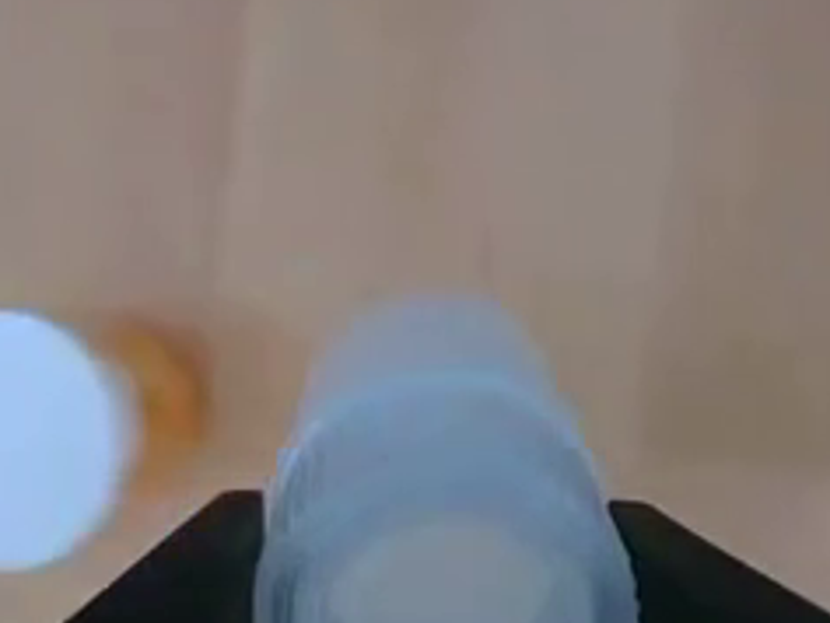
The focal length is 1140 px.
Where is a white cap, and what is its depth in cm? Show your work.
Location: (12, 432)
Opposite edges: (3, 309), (3, 568)
Size in pixels = 568 − 309 = 259 px
Actual size ≈ 4.5 cm
Depth = focal length × actual size / size in pixels = 1140 × 4.5 / 259 = 19.8 cm
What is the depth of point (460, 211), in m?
0.246
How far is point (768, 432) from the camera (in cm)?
23.8
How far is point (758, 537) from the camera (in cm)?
23.9
